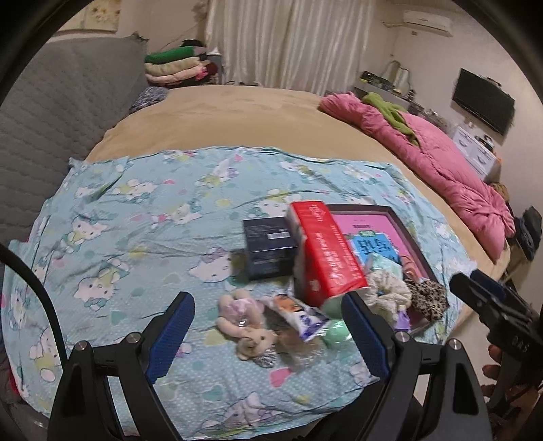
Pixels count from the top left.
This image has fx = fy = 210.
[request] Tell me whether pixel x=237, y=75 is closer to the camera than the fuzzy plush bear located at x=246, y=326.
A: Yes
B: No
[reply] B
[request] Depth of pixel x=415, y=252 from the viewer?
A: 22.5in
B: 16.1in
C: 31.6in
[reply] B
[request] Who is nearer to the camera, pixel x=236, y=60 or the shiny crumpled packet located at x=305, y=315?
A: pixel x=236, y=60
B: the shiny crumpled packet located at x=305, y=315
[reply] B
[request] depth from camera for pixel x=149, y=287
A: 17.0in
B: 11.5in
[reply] B
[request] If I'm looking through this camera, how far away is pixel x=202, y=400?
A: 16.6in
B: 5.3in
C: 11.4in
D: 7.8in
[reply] D
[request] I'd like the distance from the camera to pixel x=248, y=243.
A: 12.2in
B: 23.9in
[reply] A
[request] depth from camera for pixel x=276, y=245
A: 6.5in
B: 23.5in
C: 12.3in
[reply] C
